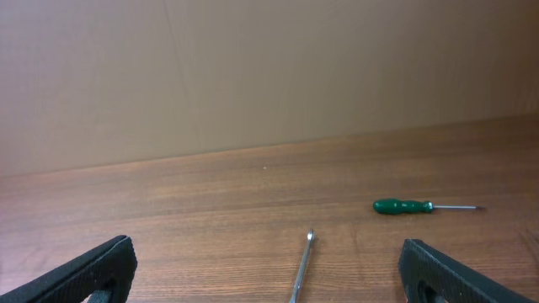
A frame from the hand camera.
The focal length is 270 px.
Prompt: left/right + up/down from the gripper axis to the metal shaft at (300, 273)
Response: right: 1.4 inches, down: 7.0 inches

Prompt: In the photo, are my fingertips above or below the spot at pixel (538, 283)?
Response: above

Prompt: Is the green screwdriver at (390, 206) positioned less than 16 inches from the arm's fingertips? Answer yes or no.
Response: yes

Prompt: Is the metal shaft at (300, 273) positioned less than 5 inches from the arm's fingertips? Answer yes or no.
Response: no

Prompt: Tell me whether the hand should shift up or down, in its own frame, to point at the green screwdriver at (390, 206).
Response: down

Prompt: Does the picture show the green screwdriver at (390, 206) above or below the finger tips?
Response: above

